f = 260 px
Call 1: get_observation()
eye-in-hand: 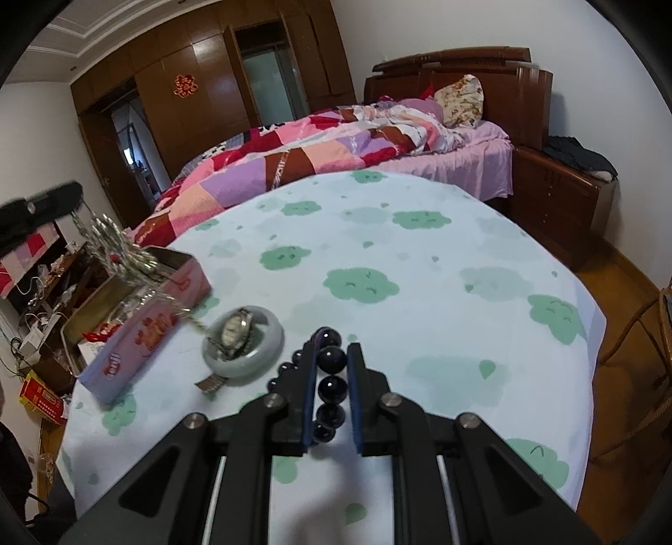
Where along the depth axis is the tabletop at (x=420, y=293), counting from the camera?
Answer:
0.205 m
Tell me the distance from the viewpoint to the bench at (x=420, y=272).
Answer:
0.223 m
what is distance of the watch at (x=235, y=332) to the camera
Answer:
0.199 m
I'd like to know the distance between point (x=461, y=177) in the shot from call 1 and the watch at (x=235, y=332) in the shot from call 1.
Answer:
1.114 m
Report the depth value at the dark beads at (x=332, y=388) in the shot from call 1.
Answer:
0.111 m
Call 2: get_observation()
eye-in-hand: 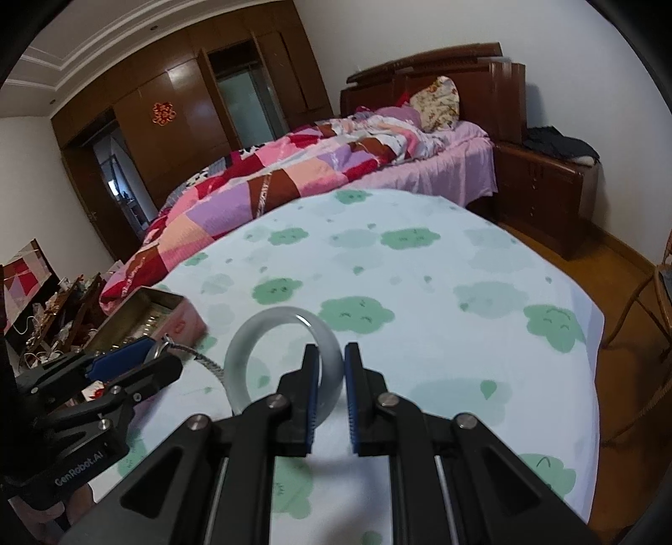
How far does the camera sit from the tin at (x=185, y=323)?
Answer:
0.256 m
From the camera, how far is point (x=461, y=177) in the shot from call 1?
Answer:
0.940 m
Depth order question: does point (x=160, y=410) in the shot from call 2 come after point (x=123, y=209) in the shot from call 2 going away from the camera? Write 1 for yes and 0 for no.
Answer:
0
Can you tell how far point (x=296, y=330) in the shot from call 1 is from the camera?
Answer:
0.210 m
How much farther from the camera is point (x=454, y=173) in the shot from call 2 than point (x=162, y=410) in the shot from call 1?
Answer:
0.807 m
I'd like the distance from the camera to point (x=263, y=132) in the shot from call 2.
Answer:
3.409 m
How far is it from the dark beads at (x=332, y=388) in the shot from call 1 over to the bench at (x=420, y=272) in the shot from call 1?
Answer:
0.151 m
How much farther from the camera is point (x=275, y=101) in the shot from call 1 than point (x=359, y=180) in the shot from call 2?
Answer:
2.167 m
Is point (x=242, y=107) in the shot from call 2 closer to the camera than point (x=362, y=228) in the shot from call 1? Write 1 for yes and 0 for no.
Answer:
0
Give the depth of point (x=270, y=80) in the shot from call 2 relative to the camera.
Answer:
2.309 m
